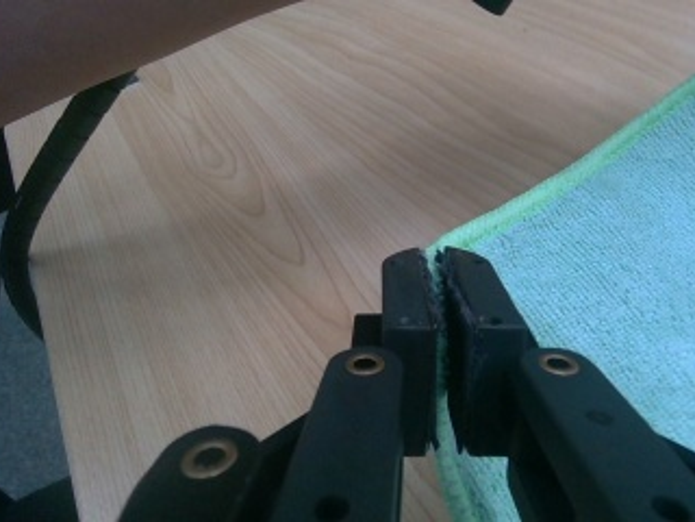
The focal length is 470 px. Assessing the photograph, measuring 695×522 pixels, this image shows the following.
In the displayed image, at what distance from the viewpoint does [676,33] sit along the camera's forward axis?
0.854 ft

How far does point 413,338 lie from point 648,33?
295 millimetres

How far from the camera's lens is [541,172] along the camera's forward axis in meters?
0.204

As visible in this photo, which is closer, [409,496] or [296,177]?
[409,496]

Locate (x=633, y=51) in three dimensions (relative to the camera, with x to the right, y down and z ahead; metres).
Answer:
(0.165, -0.121, 0.256)

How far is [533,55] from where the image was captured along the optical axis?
27.2cm

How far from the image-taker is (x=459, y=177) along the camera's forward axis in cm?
21.3

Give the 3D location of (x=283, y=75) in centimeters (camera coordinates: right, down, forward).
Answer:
(-4.1, -12.1, 31.1)

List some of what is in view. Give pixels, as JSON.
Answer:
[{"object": "green hem", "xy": [463, 235]}]

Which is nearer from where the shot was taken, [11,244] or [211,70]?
[11,244]

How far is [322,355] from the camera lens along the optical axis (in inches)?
6.55

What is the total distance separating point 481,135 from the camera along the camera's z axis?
231mm

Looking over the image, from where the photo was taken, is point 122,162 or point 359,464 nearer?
point 359,464

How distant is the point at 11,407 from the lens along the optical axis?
3.188ft

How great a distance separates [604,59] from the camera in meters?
0.255

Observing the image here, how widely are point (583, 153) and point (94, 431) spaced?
22.4cm

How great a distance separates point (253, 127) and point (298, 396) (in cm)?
17.2

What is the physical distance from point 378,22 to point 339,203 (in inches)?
7.56
